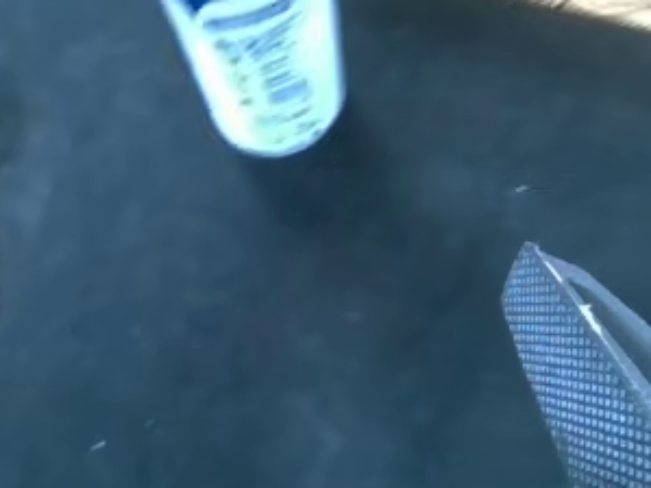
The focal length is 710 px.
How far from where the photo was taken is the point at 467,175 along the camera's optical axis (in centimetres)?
27.5

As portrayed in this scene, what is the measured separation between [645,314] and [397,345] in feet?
0.266

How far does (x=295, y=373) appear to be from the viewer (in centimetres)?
25.7

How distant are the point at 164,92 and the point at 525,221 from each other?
0.494 feet

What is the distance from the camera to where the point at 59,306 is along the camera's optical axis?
27.1 cm

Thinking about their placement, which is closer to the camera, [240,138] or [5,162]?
[240,138]

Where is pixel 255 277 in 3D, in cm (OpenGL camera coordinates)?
(-2.7, -1.3, -26.9)

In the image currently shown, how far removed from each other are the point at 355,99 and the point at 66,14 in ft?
0.450

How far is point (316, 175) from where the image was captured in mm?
279

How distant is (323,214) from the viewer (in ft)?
0.901

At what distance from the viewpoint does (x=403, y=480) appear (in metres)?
0.244

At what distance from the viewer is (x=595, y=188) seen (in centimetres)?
27.1

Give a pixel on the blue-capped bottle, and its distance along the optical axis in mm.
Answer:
(247,9), 192 mm

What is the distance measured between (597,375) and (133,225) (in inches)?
8.13

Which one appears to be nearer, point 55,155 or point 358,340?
point 358,340

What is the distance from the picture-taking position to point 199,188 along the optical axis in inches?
11.07

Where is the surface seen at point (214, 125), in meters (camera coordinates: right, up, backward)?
(-0.046, 0.048, -0.289)

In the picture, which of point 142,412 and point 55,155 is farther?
point 55,155
